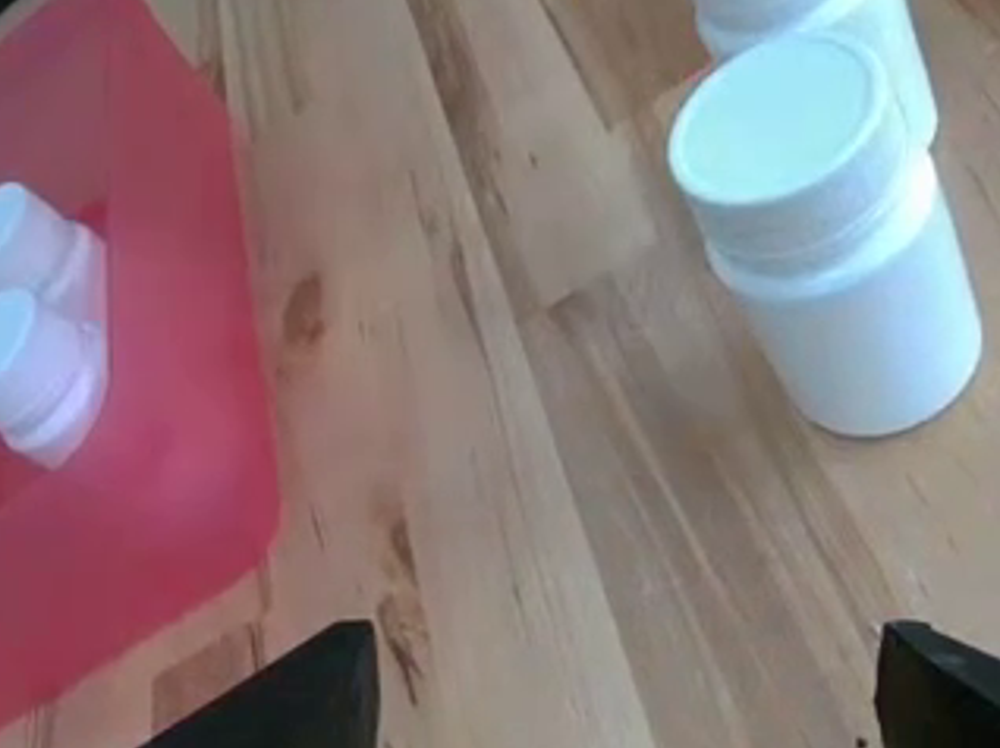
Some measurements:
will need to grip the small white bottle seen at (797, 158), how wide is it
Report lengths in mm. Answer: 37 mm
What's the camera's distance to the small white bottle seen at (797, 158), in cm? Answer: 15.4 cm
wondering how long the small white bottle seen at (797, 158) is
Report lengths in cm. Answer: 7.7 cm
